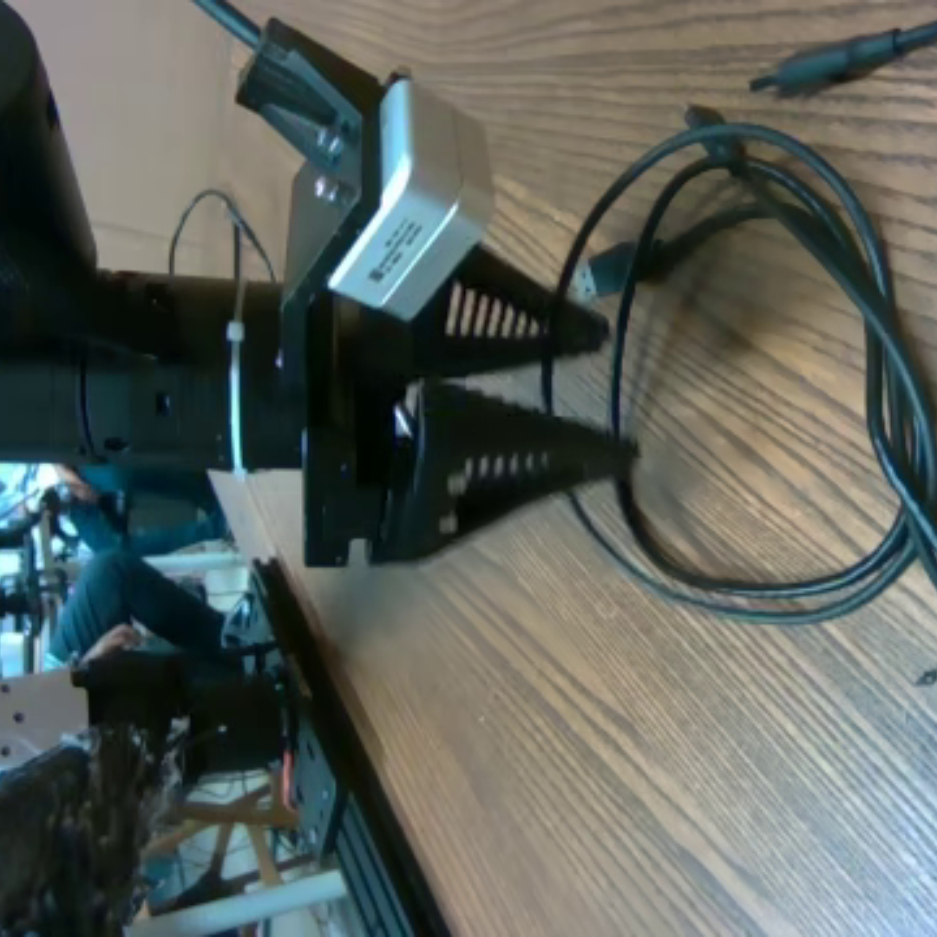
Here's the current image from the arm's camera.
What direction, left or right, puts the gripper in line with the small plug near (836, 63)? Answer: right
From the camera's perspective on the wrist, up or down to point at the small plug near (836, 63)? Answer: up
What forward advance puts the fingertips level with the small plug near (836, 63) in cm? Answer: 21.3
